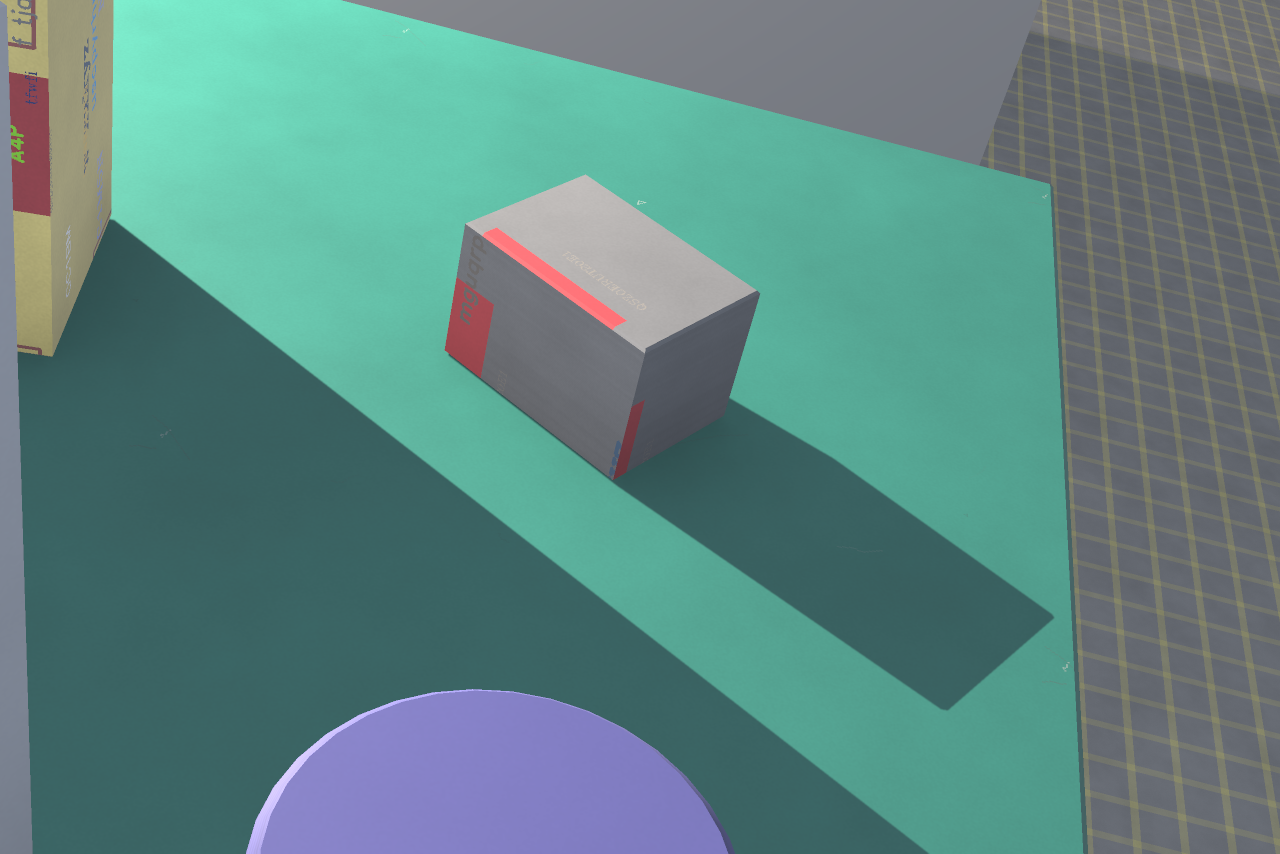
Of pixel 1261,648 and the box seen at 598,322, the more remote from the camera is pixel 1261,648.
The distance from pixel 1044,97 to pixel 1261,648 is 108 centimeters.
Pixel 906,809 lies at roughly 40 centimeters from the camera.
